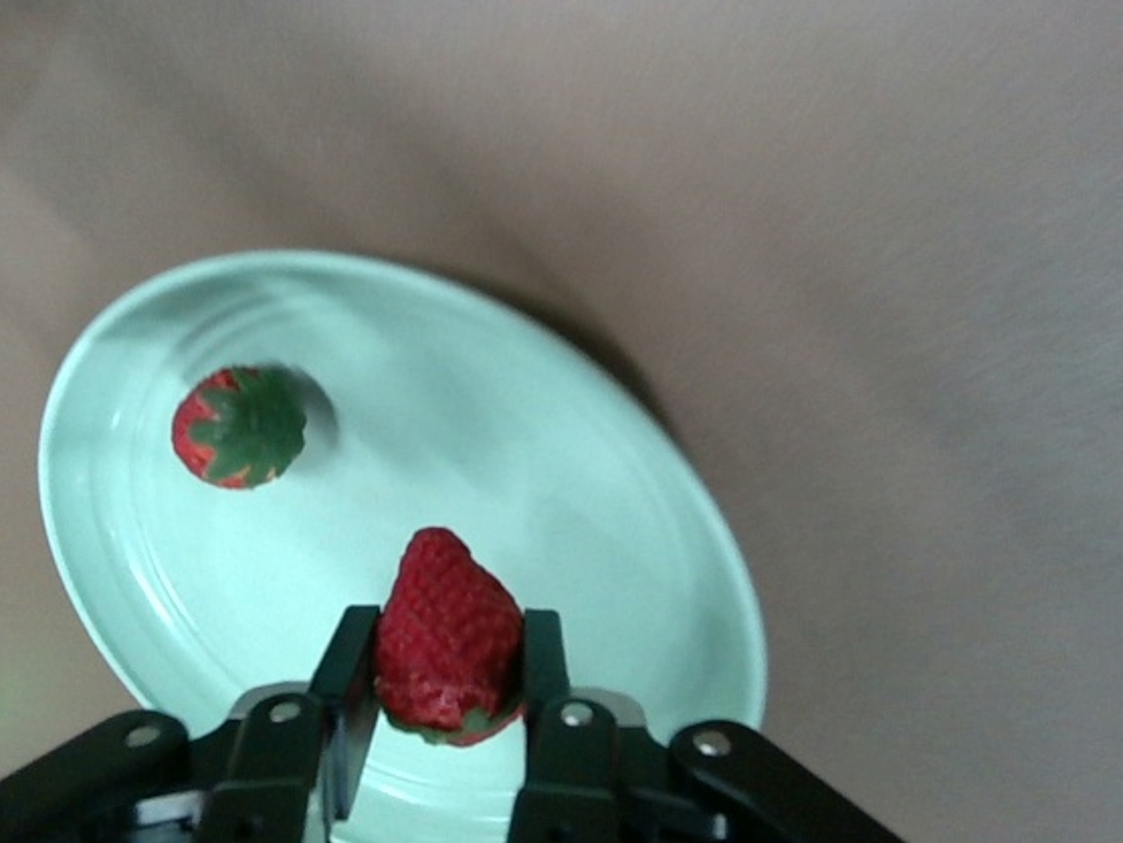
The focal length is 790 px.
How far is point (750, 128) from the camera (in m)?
0.151
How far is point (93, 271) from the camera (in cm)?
21.3
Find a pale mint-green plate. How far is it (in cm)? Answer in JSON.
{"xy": [477, 427], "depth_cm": 19.2}
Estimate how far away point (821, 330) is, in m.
0.163
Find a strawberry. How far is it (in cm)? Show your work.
Location: (449, 635)
Edge pixels: (445, 742), (452, 532)
Size in the image = sqrt((452 - 445)^2 + (742 - 532)^2) = 210 px
Actual size: about 3.9 cm
Distance = focal length * actual size / size in the image = 790 * 3.9 / 210 = 14.7 cm
